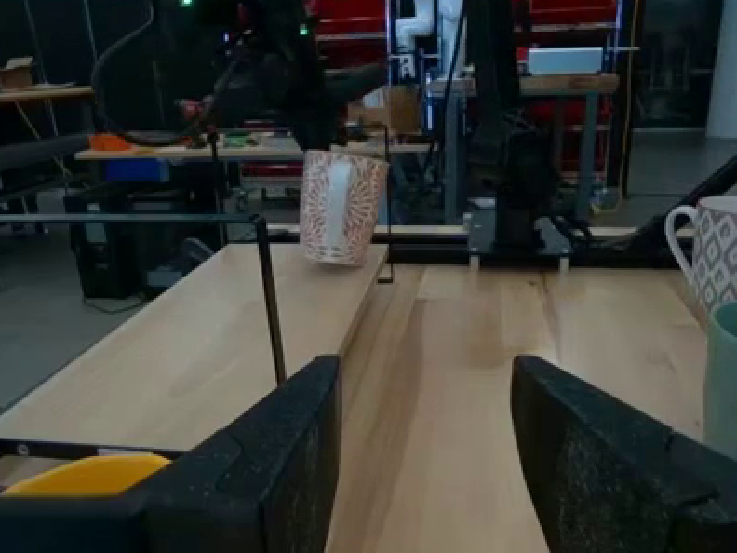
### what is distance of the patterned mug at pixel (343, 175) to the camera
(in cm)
Roughly 57.9 cm from the viewpoint.

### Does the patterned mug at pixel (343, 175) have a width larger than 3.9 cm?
Yes.

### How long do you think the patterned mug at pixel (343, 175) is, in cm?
10.8 cm.

